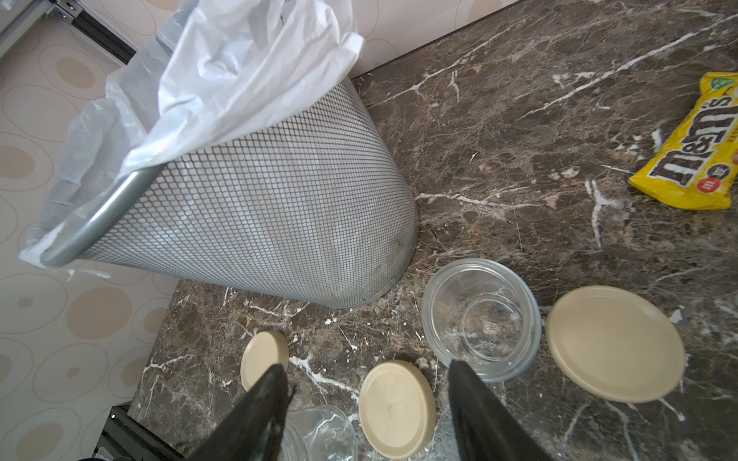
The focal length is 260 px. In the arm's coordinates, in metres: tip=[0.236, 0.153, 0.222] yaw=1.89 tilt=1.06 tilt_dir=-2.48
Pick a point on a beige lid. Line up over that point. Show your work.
Beige lid: at (616, 346)
Where the gripper would land: (481, 380)
Gap right in the image ≈ 0.109 m
Gap up in the image ≈ 0.022 m
Image right, in the arm's axes = (cos(yaw), sin(yaw)) = (cos(1.89), sin(1.89)) = (-0.314, 0.949)
Image up, in the arm's axes = (-sin(yaw), cos(yaw)) = (-0.949, -0.314)
Move = gap right · image right + gap up · image up = 0.109 · (-0.314, 0.949) + 0.022 · (-0.949, -0.314) = (-0.055, 0.097) m
Goal = tip + move = (0.236, 0.153) + (-0.055, 0.097) = (0.181, 0.250) m
Length of the move = √((-0.055)² + 0.097²) = 0.112 m
Lined up before moving (within 0.02 m)? 0.112 ≥ 0.02, so no
